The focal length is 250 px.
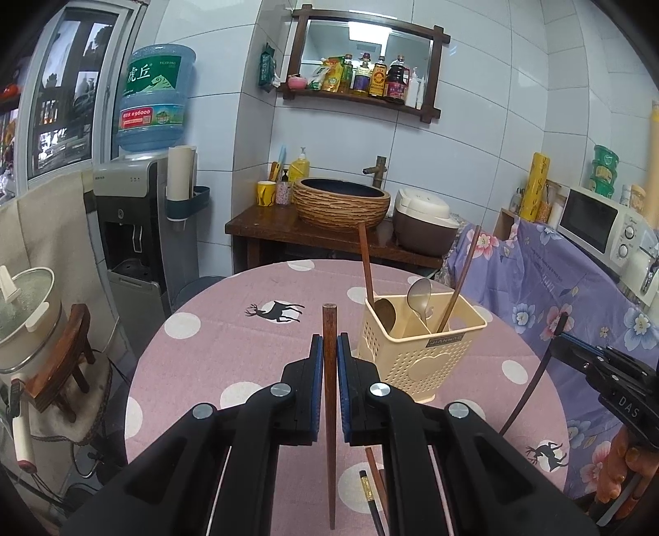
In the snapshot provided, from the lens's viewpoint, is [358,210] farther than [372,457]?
Yes

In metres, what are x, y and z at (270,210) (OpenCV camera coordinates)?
(-0.249, -0.275, 1.009)

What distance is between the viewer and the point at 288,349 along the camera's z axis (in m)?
0.384

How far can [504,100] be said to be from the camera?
835mm

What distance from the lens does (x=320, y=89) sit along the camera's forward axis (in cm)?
88.1

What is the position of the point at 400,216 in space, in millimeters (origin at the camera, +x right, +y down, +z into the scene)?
(232, -200, 797)

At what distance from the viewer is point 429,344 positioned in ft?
0.764

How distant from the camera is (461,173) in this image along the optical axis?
1082mm

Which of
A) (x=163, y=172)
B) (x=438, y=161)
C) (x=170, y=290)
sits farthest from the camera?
(x=438, y=161)

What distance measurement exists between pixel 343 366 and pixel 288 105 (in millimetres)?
1257

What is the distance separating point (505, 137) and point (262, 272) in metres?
1.349

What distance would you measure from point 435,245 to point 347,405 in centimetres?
80.6

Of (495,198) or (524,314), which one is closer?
(524,314)

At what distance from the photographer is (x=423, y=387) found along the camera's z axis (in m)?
0.293

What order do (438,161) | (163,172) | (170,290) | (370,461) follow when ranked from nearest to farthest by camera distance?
(370,461) < (163,172) < (170,290) < (438,161)

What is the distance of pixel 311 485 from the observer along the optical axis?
0.670 feet

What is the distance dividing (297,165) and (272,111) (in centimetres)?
31.1

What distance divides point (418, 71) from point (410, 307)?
121.4 centimetres

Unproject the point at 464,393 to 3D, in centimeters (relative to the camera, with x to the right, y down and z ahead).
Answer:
(21.7, 18.9, 33.5)

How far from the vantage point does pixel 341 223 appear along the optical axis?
84.9 cm

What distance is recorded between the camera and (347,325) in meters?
0.458

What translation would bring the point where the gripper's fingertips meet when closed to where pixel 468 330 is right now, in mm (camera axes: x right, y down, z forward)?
(151, 23, 111)

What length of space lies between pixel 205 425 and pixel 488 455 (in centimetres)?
8.1

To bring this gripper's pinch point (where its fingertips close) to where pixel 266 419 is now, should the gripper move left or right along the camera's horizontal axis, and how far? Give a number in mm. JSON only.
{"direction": "left", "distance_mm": 18}

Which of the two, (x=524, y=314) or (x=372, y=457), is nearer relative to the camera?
(x=372, y=457)

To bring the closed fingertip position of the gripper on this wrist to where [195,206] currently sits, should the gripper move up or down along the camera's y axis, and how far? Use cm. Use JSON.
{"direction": "up", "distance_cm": 26.0}

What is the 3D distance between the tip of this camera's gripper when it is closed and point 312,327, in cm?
31.3
